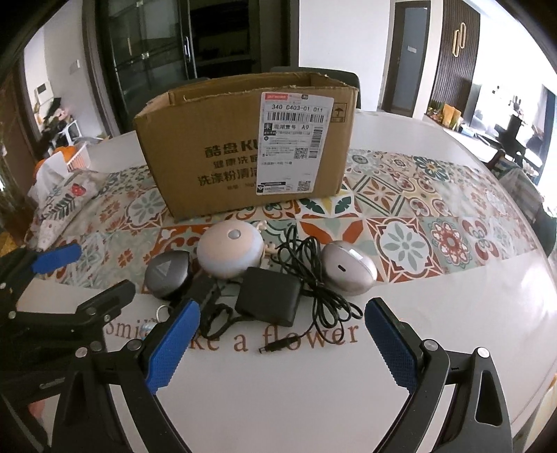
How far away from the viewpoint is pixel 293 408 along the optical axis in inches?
5.58

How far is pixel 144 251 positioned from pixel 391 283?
30.7cm

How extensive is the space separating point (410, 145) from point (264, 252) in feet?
1.550

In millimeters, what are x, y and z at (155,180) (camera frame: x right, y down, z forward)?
(-147, -69, 212)

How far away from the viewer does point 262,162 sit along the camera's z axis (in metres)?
0.229

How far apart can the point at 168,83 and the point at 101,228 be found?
60.33 inches

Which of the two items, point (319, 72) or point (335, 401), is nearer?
point (335, 401)

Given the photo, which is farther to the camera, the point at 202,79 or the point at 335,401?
the point at 202,79

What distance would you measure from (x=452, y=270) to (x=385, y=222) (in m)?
0.120

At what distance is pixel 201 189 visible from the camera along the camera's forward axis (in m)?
0.237

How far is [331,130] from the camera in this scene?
21.0 centimetres

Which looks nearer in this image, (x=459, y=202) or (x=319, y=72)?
(x=459, y=202)

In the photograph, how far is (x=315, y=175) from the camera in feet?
0.844

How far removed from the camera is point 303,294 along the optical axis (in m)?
0.195

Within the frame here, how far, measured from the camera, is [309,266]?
229 millimetres

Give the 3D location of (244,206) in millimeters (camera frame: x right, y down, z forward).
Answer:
(-48, -44, 274)

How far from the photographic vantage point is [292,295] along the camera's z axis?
181mm
